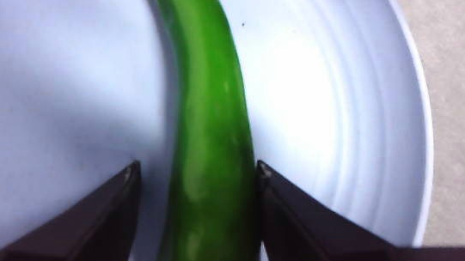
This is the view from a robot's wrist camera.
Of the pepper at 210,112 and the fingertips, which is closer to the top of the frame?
the pepper at 210,112

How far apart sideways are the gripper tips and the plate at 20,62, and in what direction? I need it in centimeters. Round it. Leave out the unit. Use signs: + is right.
-7

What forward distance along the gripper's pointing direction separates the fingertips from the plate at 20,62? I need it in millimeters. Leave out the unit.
25

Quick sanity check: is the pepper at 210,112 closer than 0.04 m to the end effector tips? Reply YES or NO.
YES

